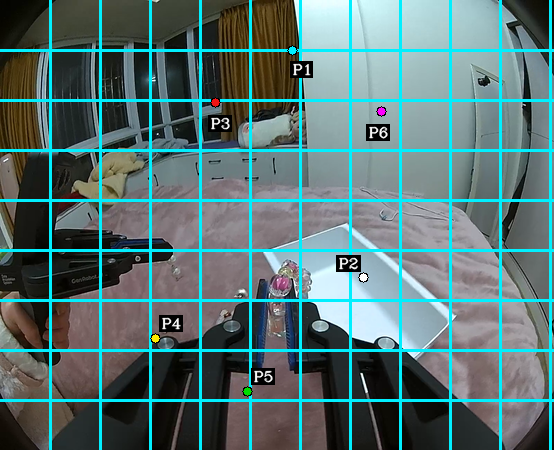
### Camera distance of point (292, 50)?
146.3 cm.

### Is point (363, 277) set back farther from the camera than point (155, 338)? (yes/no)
Yes

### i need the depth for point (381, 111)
I'd estimate 101.7 cm.

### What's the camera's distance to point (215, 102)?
Approximately 213.6 cm.

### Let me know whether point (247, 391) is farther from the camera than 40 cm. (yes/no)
No

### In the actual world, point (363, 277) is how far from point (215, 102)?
About 254.7 cm, straight-line.

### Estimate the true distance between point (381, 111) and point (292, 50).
It's about 117.7 cm.

